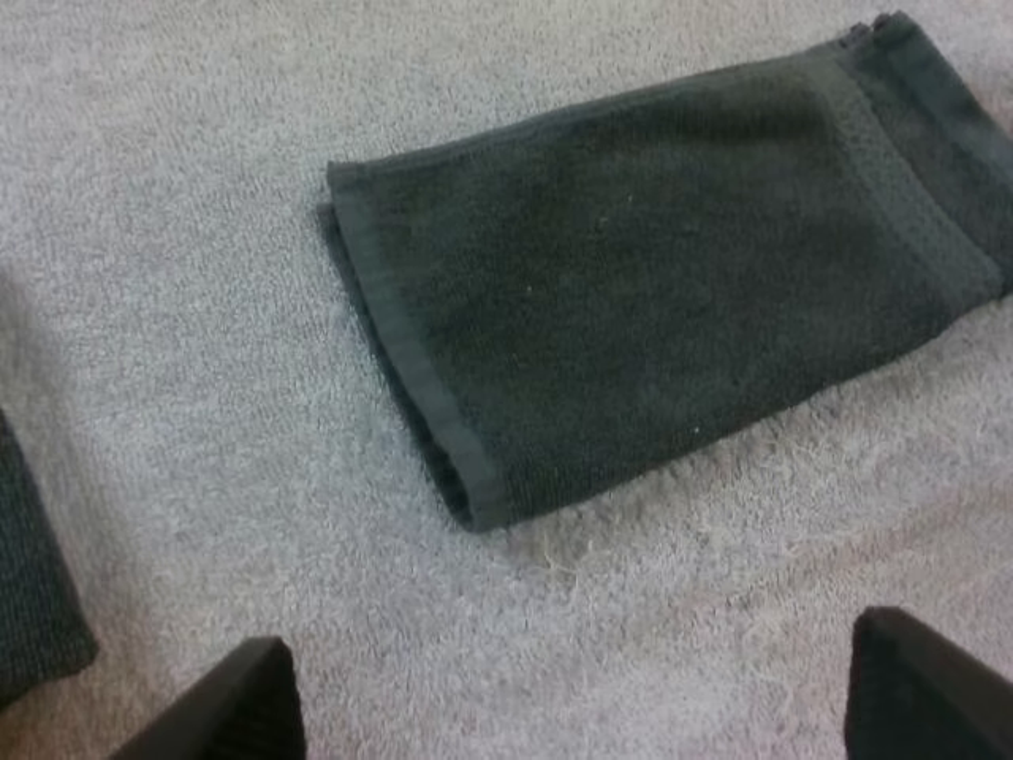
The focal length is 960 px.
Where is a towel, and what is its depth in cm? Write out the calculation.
Location: (665, 284)
Endpoints: (644, 89), (751, 423)
Size in the image = √((751 − 644)² + (423 − 89)²) = 351 px
Real size ≈ 13.0 cm
Depth = focal length × real size / size in the image = 960 × 13.0 / 351 = 35.6 cm
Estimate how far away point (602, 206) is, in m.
0.335
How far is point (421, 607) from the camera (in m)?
0.275
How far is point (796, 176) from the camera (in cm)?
36.3
